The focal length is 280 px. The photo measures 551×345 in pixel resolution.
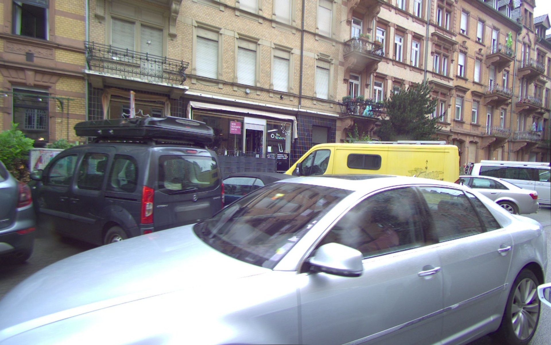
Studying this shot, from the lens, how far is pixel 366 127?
737 inches

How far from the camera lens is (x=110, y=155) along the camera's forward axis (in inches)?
165

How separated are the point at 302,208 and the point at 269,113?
12601 millimetres

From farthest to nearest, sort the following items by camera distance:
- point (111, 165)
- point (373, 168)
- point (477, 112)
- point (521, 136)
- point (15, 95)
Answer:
point (521, 136), point (477, 112), point (15, 95), point (373, 168), point (111, 165)

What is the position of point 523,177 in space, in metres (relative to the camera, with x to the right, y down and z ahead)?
(11.50, 0.11, 13.23)

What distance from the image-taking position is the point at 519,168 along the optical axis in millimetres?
13336

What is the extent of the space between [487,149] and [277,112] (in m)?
24.3

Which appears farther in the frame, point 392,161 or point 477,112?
point 477,112

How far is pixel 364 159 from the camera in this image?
699cm

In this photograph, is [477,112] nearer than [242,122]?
No

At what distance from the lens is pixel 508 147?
30067 millimetres

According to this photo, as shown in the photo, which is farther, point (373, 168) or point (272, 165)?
point (272, 165)

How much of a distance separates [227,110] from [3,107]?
8451 millimetres

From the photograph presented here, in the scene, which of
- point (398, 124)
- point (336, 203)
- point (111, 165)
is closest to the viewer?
point (336, 203)

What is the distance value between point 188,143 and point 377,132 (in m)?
14.9

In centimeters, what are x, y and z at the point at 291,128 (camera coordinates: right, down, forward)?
(81, -255, 1629)

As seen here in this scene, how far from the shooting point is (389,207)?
214 cm

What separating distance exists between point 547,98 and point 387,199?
154ft

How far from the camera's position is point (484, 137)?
86.8 ft

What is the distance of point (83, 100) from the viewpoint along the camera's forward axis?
11357 millimetres

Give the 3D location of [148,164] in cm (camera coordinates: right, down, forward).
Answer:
(-174, -13, 381)

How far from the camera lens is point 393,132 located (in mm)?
17298

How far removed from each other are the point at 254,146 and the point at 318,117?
4286 mm
